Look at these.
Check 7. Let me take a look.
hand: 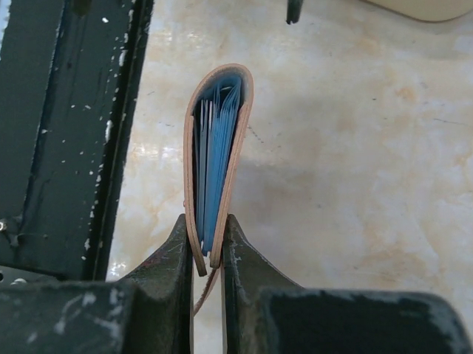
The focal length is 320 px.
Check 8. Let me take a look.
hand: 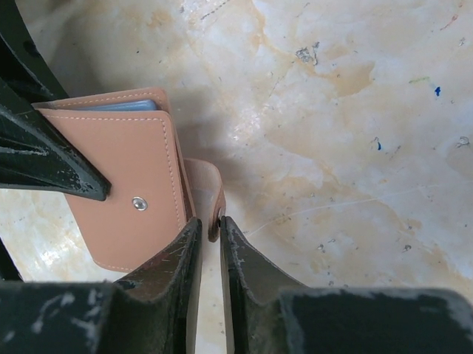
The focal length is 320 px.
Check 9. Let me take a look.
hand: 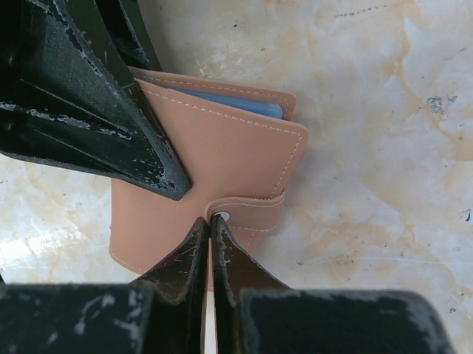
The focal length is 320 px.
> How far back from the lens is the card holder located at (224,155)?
133 mm
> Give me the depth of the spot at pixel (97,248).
185 mm
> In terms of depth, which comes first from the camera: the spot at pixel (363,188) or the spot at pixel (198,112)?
the spot at pixel (198,112)
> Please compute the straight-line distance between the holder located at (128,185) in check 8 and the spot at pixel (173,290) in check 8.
108 mm
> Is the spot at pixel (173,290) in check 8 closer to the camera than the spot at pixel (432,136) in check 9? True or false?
true
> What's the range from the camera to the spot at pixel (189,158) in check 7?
115 mm
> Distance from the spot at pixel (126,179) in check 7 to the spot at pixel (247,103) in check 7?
171 mm
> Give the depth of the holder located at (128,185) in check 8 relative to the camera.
164 mm
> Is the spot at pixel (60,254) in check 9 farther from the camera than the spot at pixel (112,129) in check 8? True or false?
true
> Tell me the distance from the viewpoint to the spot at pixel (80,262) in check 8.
225 mm
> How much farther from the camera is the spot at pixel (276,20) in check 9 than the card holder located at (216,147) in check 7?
30 mm
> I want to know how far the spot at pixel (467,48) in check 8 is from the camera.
145 mm
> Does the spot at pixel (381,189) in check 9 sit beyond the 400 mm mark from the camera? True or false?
false
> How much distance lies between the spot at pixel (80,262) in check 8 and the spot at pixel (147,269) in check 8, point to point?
171 mm
